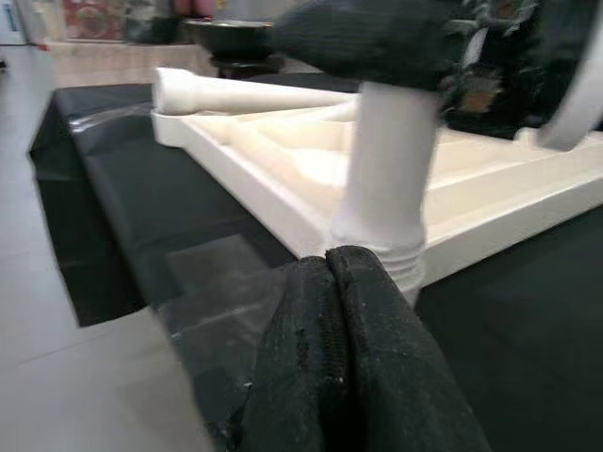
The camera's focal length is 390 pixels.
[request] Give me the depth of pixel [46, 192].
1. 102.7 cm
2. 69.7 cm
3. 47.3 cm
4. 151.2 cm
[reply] 2
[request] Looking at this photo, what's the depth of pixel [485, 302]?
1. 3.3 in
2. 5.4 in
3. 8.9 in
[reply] 3
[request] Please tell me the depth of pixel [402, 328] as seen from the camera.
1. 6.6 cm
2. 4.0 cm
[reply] 1
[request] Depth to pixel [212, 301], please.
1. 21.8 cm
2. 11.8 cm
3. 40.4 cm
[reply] 1
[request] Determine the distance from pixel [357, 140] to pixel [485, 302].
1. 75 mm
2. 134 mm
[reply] 2
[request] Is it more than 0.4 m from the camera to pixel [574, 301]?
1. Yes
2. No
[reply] 2
